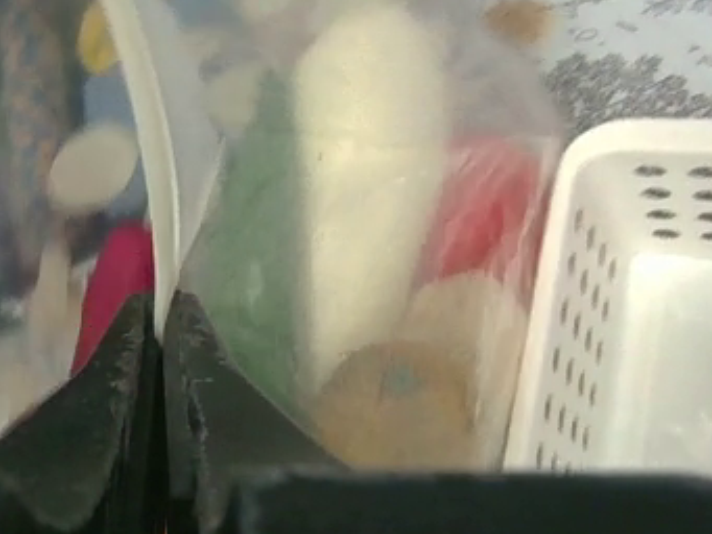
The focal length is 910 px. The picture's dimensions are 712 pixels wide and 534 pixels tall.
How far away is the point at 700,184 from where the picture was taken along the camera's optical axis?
29.5cm

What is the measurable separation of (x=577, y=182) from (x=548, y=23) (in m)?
0.144

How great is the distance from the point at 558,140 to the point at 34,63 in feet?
0.898

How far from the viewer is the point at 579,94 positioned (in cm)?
39.3

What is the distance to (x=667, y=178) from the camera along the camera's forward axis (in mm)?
294

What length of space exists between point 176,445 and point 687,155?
0.228 m

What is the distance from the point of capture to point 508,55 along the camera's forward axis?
407 millimetres

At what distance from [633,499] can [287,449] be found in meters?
0.051

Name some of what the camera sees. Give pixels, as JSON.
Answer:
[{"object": "white radish", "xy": [370, 163]}, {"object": "zipper strip", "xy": [130, 7]}]

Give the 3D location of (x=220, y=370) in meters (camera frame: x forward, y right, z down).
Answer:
(0.105, -0.016, 0.012)

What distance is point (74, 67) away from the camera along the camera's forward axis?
477mm

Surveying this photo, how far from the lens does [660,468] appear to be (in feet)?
1.113

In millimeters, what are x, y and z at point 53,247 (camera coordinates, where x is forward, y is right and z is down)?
(420, -146, -9)

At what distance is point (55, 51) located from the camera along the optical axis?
0.475 m

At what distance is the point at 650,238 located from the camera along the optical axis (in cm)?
34.3
